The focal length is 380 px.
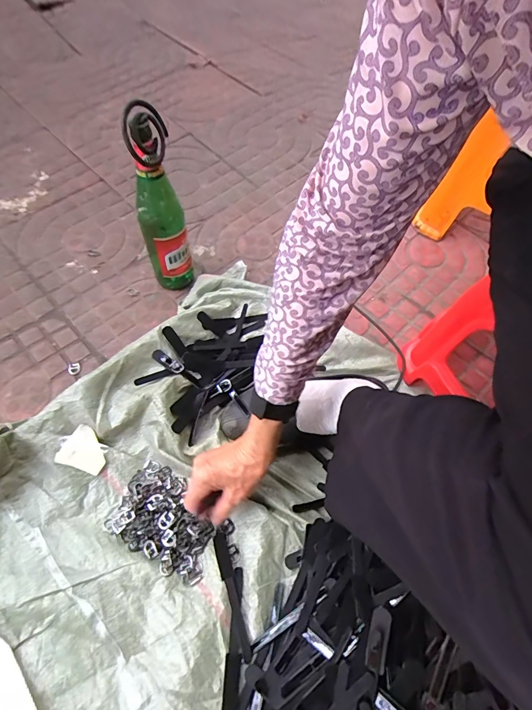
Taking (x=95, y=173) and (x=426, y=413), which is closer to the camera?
(x=426, y=413)

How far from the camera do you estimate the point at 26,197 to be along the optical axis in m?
0.744

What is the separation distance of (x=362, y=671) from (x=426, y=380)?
0.383m

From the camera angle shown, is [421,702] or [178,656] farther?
[178,656]

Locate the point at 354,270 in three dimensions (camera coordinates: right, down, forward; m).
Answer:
(0.080, -0.077, 0.344)

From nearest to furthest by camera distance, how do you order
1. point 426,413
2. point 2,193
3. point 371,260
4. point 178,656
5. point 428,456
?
point 428,456 < point 426,413 < point 371,260 < point 178,656 < point 2,193

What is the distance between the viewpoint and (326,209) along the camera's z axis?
0.307 metres

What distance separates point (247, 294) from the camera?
0.638m

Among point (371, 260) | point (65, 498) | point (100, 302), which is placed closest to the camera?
point (371, 260)

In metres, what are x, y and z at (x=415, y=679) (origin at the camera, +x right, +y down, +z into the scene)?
(0.144, 0.313, 0.364)

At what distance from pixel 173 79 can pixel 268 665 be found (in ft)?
4.219

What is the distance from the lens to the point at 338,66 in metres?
1.211

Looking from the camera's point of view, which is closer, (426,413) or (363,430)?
(426,413)

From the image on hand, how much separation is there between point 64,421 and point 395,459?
447 mm

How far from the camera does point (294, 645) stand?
1.378 ft

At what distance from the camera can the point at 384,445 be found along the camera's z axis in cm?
29.5

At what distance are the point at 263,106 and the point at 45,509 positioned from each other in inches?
40.48

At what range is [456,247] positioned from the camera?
758 mm

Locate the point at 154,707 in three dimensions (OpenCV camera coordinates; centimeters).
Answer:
(-11.8, 37.3, 39.9)

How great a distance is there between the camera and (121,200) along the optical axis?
794 mm

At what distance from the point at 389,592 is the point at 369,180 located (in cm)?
41.2

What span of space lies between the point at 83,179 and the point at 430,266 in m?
0.732

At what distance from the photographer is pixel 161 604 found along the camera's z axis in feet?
1.481
